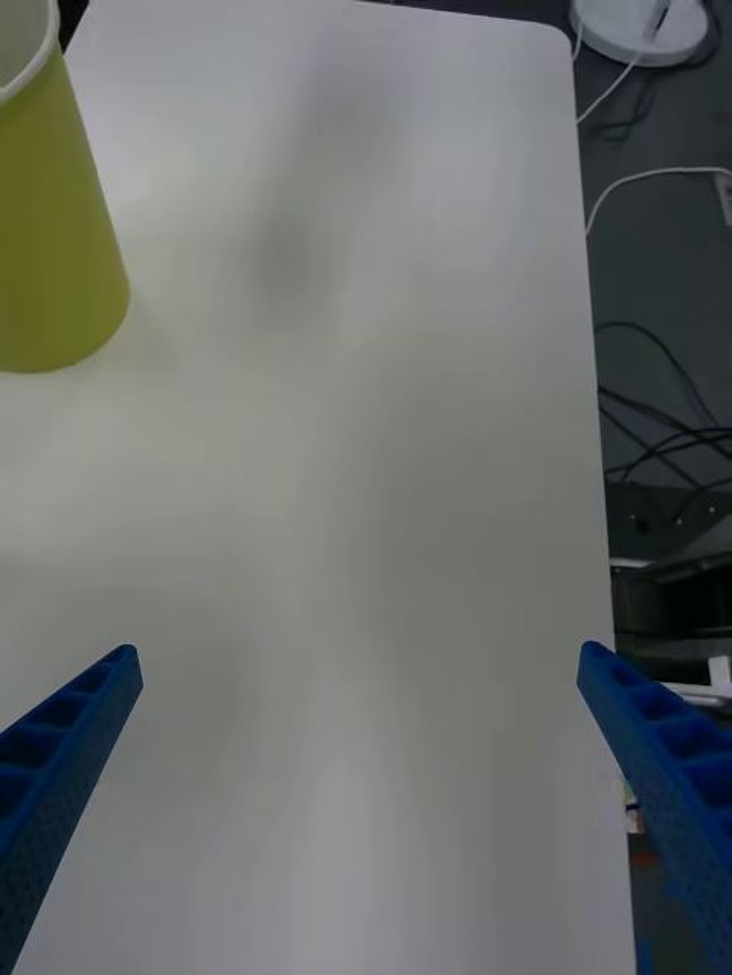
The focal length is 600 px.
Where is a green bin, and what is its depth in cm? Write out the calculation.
Location: (52, 230)
Edges: (64, 63), (64, 366)
Size in the image = 366 - 63 = 303 px
Actual size ≈ 22.6 cm
Distance = focal length · actual size / size in the image = 600 · 22.6 / 303 = 44.8 cm
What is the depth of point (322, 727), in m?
0.412
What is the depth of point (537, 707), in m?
0.425
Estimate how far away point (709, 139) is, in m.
1.831
